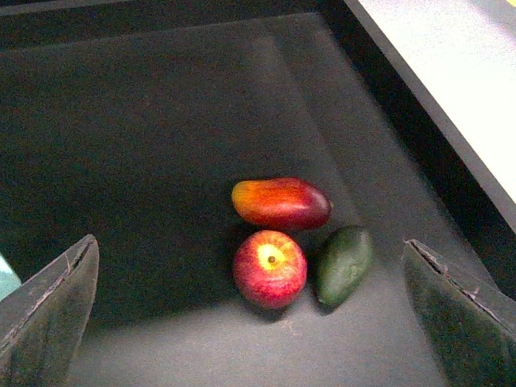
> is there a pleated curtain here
No
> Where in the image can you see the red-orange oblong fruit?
(281,202)
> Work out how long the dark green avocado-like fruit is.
Approximately 9.8cm
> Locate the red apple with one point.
(270,268)
